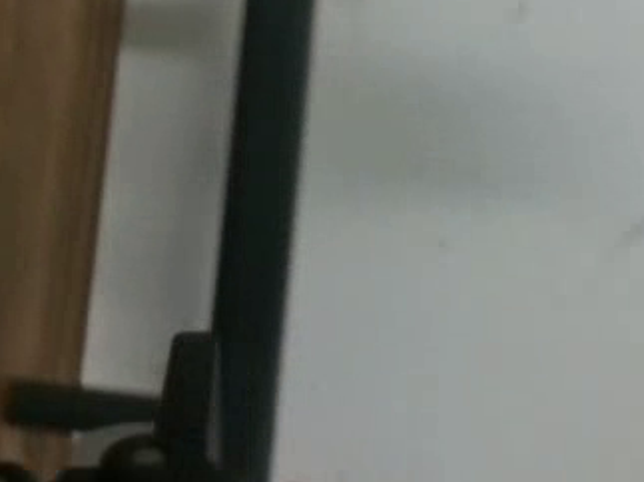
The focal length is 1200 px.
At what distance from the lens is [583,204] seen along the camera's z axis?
315 mm

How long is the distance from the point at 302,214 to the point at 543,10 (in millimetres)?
84

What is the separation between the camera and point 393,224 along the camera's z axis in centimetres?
31.9

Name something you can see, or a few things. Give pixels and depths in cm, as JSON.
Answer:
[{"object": "handle", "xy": [270, 72], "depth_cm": 25.3}]

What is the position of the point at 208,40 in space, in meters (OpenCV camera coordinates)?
(-0.031, -0.055, 0.329)

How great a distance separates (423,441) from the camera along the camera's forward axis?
0.31m

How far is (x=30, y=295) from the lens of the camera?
0.26m

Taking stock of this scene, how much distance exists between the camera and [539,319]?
31.4 cm

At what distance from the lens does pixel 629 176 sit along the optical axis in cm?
31.4

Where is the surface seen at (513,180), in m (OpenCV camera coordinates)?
(0.050, -0.016, 0.317)

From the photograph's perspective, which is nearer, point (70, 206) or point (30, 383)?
point (30, 383)

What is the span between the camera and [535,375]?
0.31 m

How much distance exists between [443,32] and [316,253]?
6.9 centimetres

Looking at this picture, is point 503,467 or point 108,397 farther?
point 503,467

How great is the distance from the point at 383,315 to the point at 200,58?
8.6 centimetres

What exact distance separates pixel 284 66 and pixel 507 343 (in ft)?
0.34

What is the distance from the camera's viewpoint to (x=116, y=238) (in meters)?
0.33
